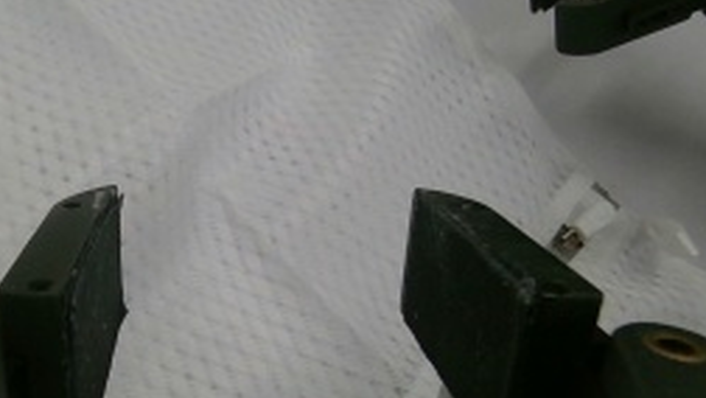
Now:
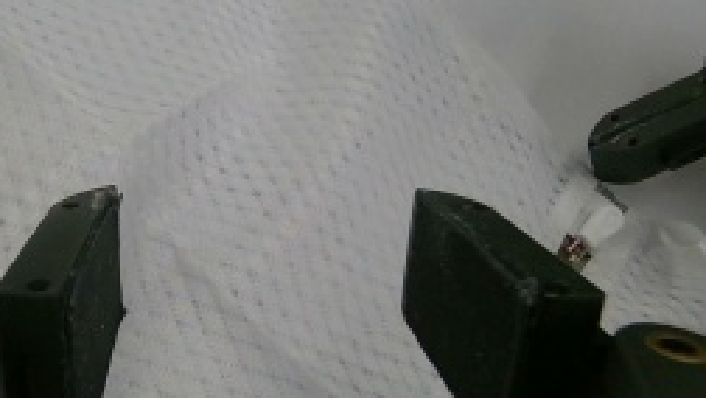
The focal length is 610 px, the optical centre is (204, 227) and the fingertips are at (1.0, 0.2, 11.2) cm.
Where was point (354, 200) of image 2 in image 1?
[377, 173]
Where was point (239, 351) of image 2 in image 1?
[275, 290]
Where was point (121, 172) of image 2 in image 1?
[185, 132]
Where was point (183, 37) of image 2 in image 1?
[235, 30]
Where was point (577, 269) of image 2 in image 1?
[571, 259]
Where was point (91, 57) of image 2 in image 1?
[158, 40]
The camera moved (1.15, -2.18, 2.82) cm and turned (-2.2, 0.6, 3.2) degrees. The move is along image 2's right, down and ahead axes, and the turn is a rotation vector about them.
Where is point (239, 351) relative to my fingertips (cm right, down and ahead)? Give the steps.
Same point in image 1: (275, 290)
Lens distortion: small
Without the rotation = (275, 290) rotated by (2.2, -0.6, -3.2) degrees = (271, 263)
Disparity in y = 263 - 351 = -88 px
Pixels from centre = 263 - 227 = 36 px
Depth = (focal length * move down - pixels from centre * move ahead) / disparity = (610 * (-2.18) - 36 * 2.82) / (-88) = (-1329.8 - 101.52) / (-88) = -1431.32 / (-88) = 16.3 cm
Right of the camera = (x - centre x) * depth / focal length = (239 - 204) * 16.3 / 610 = 0.9 cm
Down from the camera = (y - centre y) * depth / focal length = (351 - 227) * 16.3 / 610 = 3.3 cm
From the fingertips = (right, down, depth) - fingertips = (0.9, 3.3, 16.3) - (1.0, 0.2, 11.2) = (-0.1, 3.1, 5.1) cm
Between the fingers? no
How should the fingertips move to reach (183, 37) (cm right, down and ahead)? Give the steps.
Same point in image 1: (235, 30)
Lens distortion: small
Without the rotation = (235, 30) rotated by (2.2, -0.6, -3.2) degrees = (217, 3)
Disparity in x = 217 - 183 = 34 px
Pixels from centre = 217 - 204 = 13 px
Depth = (focal length * move right - pixels from centre * move ahead) / disparity = (610 * 1.15 - 13 * 2.82) / 34 = (701.5 - 36.66) / 34 = 664.84 / 34 = 19.6 cm
Right of the camera = (x - centre x) * depth / focal length = (183 - 204) * 19.6 / 610 = -0.7 cm
Down from the camera = (y - centre y) * depth / focal length = (37 - 227) * 19.6 / 610 = -6.1 cm
From the fingertips = (right, down, depth) - fingertips = (-0.7, -6.1, 19.6) - (1.0, 0.2, 11.2) = (-1.7, -6.3, 8.4) cm
Between the fingers? no
